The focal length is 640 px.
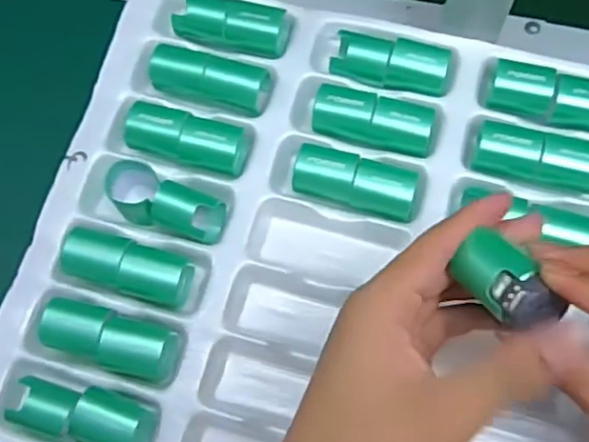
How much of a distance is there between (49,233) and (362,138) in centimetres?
19.6

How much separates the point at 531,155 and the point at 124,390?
266 millimetres

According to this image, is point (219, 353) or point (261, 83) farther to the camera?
point (261, 83)

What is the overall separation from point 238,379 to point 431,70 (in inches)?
8.61

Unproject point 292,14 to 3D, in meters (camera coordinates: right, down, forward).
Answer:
(-0.001, -0.132, 0.433)

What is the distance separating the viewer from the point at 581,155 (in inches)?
14.77

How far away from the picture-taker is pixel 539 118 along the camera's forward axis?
0.40 meters

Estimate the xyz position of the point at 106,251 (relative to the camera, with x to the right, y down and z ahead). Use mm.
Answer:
(-106, 19, 366)

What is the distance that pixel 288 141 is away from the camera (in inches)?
15.80

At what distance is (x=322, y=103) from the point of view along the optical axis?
0.39 m

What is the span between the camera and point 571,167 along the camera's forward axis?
37.4cm

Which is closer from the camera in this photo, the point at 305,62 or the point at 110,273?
the point at 110,273

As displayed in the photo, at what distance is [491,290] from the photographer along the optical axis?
264 millimetres

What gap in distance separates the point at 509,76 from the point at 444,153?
6.1 centimetres

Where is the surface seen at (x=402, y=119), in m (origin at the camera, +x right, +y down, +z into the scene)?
(0.065, -0.059, 0.390)

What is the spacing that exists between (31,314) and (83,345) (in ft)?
0.14

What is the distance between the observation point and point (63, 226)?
0.38m

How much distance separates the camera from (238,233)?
37.8cm

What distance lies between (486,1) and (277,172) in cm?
16.0

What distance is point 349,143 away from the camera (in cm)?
40.1
